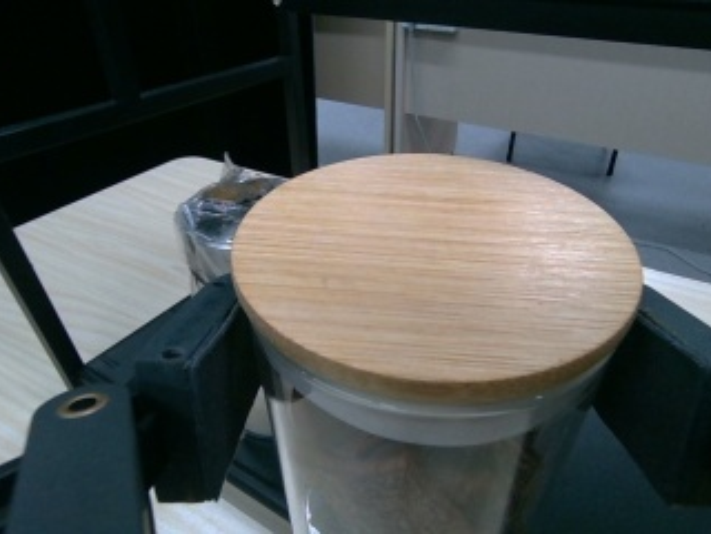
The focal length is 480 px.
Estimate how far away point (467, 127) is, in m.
2.369
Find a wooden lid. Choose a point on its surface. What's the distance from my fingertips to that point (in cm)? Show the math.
Where the fingertips would meet: at (413, 295), depth ≈ 11.2 cm
Wooden lid: at (438, 277), depth ≈ 6.3 cm
Ahead = object depth − fingertip depth = 6.3 − 11.2 = -4.9 cm
Right of the fingertips ≈ -0.1 cm
Down from the fingertips ≈ -0.5 cm
Straight-line distance = √(ahead² + right² + down²) = √((-4.9)² + (-0.1)² + (-0.5)²) = 4.9 cm
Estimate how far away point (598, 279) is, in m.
0.063
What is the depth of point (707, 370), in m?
0.062
